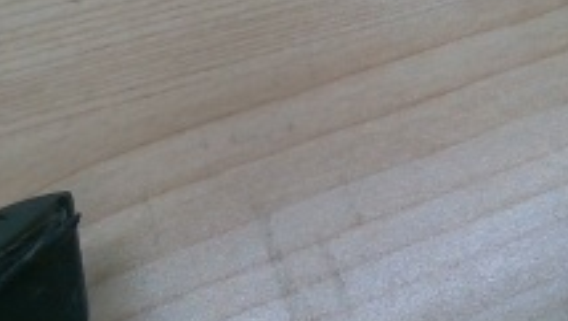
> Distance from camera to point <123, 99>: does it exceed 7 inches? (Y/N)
N
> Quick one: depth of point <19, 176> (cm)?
11.2
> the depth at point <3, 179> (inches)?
4.4
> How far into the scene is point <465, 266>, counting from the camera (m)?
0.099
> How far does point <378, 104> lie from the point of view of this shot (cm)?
11.6
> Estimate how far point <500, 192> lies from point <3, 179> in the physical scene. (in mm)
94
